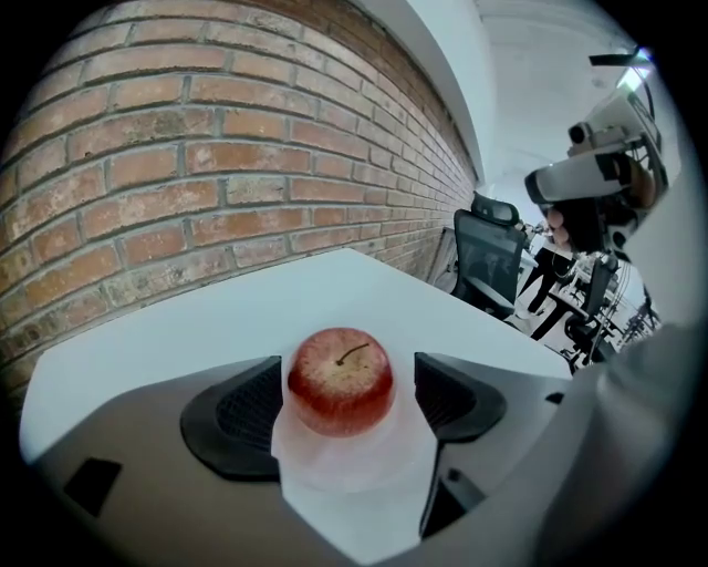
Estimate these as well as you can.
* **camera range to the surface at column 217, row 222 (inches):** 8.7
* **the surface at column 416, row 208 depth value (inches):** 29.1
* **proximity winner the surface at column 496, row 338 vs the surface at column 454, row 237:** surface at column 496, row 338
* **dist the surface at column 217, row 222 to the surface at column 454, row 237 (inches):** 60.5
